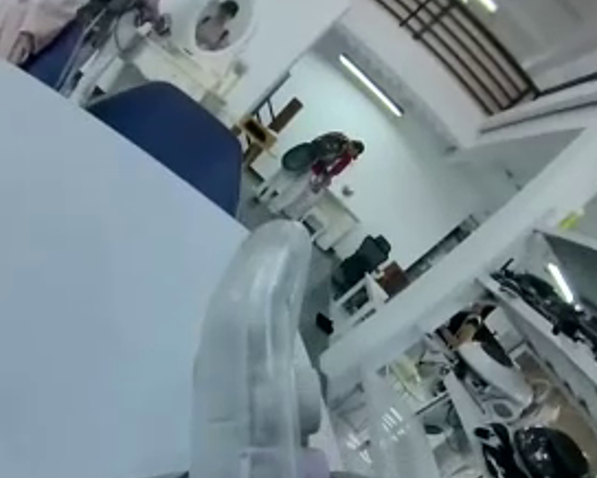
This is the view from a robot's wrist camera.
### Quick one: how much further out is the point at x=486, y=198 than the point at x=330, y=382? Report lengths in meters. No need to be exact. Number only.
2.9

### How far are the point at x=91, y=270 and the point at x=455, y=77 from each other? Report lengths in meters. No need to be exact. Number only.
4.7

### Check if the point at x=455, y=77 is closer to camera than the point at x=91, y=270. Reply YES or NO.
NO

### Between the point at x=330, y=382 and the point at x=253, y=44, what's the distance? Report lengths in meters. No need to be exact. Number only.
2.6

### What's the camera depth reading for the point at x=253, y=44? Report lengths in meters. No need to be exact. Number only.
2.6

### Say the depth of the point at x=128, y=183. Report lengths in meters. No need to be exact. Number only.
0.4

